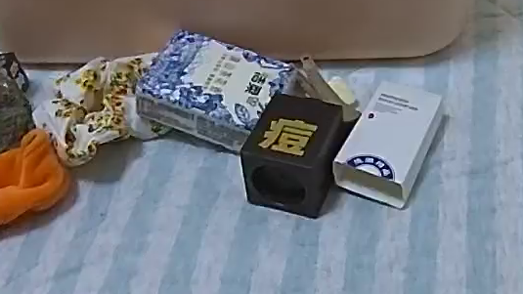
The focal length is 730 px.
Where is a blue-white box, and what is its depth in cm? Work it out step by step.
Position in the image: (214, 91)
Edges: (202, 142), (233, 46)
Size in pixels = √((233 − 202)² + (142 − 46)²) = 101 px
Actual size ≈ 5.0 cm
Depth = focal length × actual size ÷ size in pixels = 730 × 5.0 ÷ 101 = 36.1 cm
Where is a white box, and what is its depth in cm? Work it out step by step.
Position in the image: (390, 145)
Edges: (354, 126), (427, 158)
Size in pixels = √((427 − 354)² + (158 − 126)²) = 80 px
Actual size ≈ 3.5 cm
Depth = focal length × actual size ÷ size in pixels = 730 × 3.5 ÷ 80 = 31.9 cm
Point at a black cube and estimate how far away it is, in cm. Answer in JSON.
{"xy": [291, 160], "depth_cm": 29.4}
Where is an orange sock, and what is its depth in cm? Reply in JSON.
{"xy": [4, 194], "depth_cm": 31.2}
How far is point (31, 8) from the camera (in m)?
0.36
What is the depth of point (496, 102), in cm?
34.5
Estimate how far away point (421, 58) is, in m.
0.37
